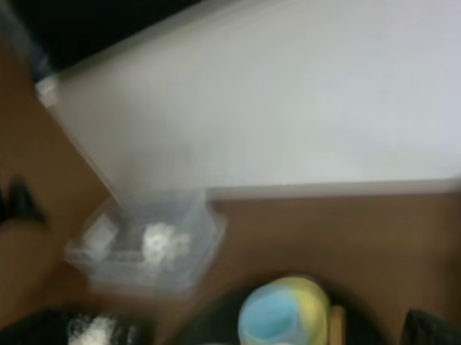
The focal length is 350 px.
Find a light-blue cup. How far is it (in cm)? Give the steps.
Location: (270, 326)
Edges: (239, 320), (299, 316)
Span in pixels = √((299 − 239)² + (320 − 316)²) = 60 px
Real span ≈ 7.6 cm
Distance from the camera = focal length × real span / span in pixels = 350 × 7.6 / 60 = 44.3 cm
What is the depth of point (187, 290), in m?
0.67
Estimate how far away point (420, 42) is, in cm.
47.4
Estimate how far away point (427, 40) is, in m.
0.47
